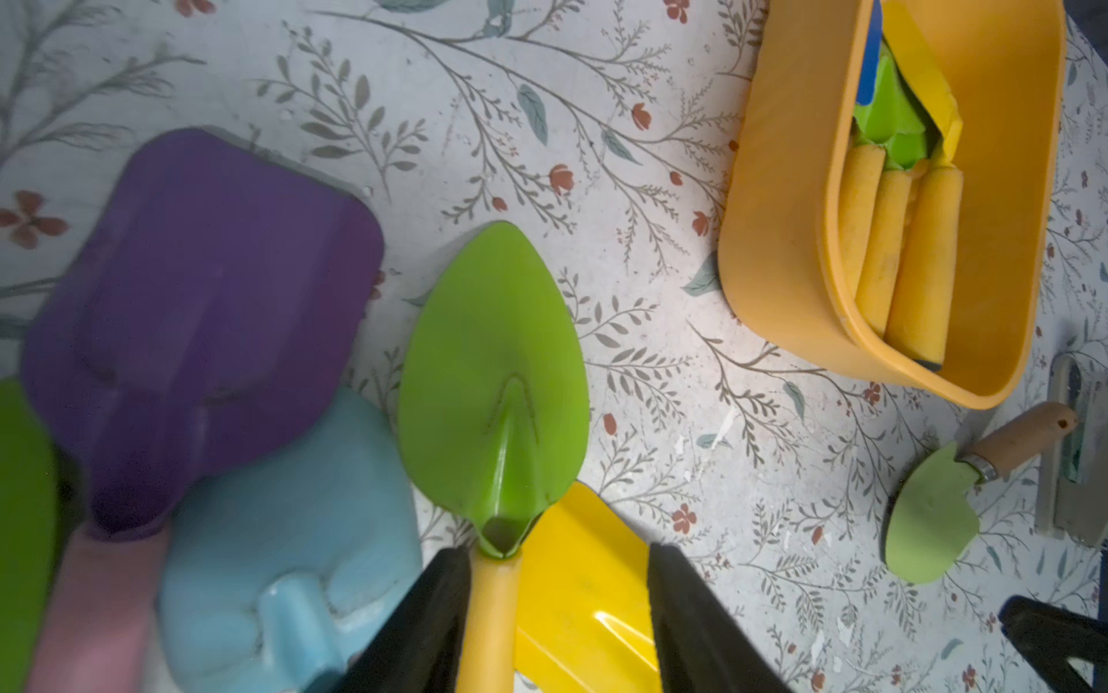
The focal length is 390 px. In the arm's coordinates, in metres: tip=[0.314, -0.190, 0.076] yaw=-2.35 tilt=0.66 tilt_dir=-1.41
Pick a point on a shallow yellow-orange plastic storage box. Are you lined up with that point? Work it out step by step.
Shallow yellow-orange plastic storage box: pixel (998, 41)
Spot straight below the gripper: (506, 513)
Gap right in the image ~ 0.286 m
Gap up in the image ~ 0.222 m
Image right, in the arm's axes = (cos(yaw), sin(yaw)) = (cos(-2.35), sin(-2.35)) = (-0.703, -0.711)
Image up, in the arm's axes = (-sin(yaw), cos(yaw)) = (0.711, -0.703)
Move = gap right * image right + gap up * image up = 0.286 * (-0.703, -0.711) + 0.222 * (0.711, -0.703) = (-0.043, -0.359) m
Goal = tip + move = (0.314, -0.190) + (-0.043, -0.359) = (0.271, -0.549) m
Distance to move = sqrt((-0.043)**2 + (-0.359)**2) = 0.362 m
Lined up (within 0.02 m)? 0.362 >= 0.02, so no
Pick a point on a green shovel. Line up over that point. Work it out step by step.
Green shovel: pixel (494, 386)
Spot straight below the gripper: (506, 513)
Gap right in the image ~ -0.004 m
Gap up in the image ~ 0.040 m
Image right, in the arm's axes = (cos(yaw), sin(yaw)) = (cos(-2.35), sin(-2.35)) = (-0.703, -0.711)
Image up, in the arm's axes = (-sin(yaw), cos(yaw)) = (0.711, -0.703)
Move = gap right * image right + gap up * image up = -0.004 * (-0.703, -0.711) + 0.040 * (0.711, -0.703) = (0.031, -0.025) m
Goal = tip + move = (0.314, -0.190) + (0.031, -0.025) = (0.345, -0.215) m
Distance to move = sqrt(0.031**2 + (-0.025)**2) = 0.040 m
Lined up before moving (within 0.02 m)? 0.040 >= 0.02, so no
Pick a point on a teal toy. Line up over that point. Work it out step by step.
Teal toy: pixel (294, 564)
Spot straight below the gripper: (506, 513)
Gap right in the image ~ -0.062 m
Gap up in the image ~ -0.009 m
Image right, in the arm's axes = (cos(yaw), sin(yaw)) = (cos(-2.35), sin(-2.35)) = (-0.703, -0.711)
Image up, in the arm's axes = (-sin(yaw), cos(yaw)) = (0.711, -0.703)
Move = gap right * image right + gap up * image up = -0.062 * (-0.703, -0.711) + (-0.009) * (0.711, -0.703) = (0.037, 0.050) m
Goal = tip + move = (0.314, -0.190) + (0.037, 0.050) = (0.351, -0.140) m
Distance to move = sqrt(0.037**2 + 0.050**2) = 0.062 m
Lined up before moving (within 0.02 m)? 0.062 >= 0.02, so no
